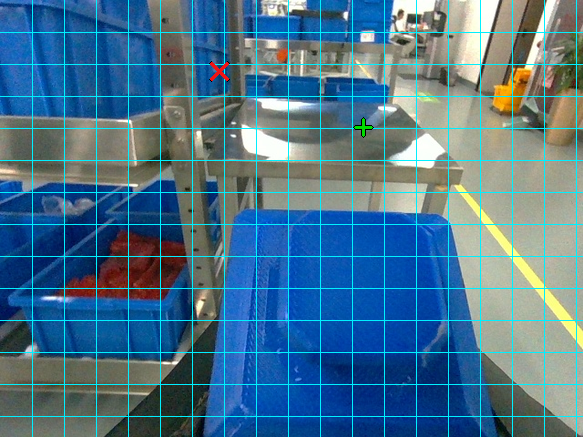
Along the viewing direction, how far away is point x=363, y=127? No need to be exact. Approximately 104 centimetres.
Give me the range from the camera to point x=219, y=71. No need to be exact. Approximately 121 centimetres.
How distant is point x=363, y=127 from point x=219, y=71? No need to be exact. Approximately 52 centimetres.
